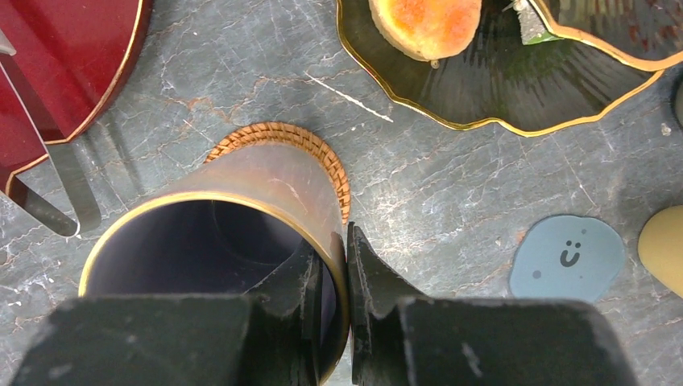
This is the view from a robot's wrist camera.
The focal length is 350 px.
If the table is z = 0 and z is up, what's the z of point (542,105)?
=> It's 2.7 centimetres up.
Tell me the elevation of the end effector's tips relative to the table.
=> I'd estimate 10.3 centimetres.
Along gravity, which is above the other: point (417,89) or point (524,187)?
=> Point (417,89) is higher.
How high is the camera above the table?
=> It's 24.7 centimetres up.
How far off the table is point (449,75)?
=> Its height is 2.1 centimetres.
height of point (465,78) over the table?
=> It's 1.9 centimetres up.
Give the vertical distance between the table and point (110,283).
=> Its height is 13.6 centimetres.
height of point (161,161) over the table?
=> It's 0.0 centimetres up.
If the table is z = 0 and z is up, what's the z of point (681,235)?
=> It's 3.3 centimetres up.
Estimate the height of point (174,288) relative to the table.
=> Its height is 10.4 centimetres.
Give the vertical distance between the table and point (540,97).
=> It's 2.2 centimetres up.
